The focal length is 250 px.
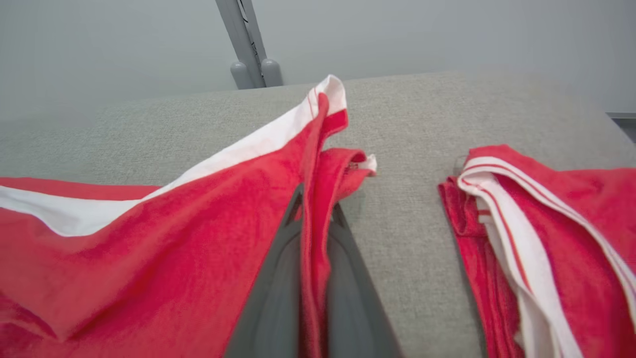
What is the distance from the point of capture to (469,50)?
1.605 feet

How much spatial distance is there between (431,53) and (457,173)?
423 mm

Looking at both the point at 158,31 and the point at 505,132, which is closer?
the point at 505,132

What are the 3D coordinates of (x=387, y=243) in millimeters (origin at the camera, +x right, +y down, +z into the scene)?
(46, 44, 158)

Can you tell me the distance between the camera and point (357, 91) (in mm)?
265

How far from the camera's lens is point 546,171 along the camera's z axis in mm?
148

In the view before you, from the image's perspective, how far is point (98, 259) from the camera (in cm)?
14.5

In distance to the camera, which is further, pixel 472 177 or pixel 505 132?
pixel 505 132

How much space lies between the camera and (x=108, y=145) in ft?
0.801

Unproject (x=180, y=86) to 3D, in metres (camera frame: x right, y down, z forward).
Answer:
(-0.325, -0.215, 0.577)

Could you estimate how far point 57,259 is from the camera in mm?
144

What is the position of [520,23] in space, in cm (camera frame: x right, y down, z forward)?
(38.6, -28.8, 43.9)

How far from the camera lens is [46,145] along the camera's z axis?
0.852ft

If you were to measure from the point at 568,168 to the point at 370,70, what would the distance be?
43.0 centimetres

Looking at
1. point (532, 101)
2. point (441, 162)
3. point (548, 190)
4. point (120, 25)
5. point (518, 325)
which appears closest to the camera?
point (518, 325)

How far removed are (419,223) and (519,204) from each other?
5.7 centimetres

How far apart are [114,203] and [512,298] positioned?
265 mm

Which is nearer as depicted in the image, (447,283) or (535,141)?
(447,283)

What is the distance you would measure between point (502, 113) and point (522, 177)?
116mm

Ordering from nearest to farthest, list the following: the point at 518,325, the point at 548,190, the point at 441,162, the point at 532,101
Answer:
the point at 518,325 < the point at 548,190 < the point at 441,162 < the point at 532,101

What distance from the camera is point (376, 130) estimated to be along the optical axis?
220mm

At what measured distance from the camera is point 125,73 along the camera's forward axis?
551 millimetres

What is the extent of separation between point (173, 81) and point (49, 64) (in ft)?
0.930
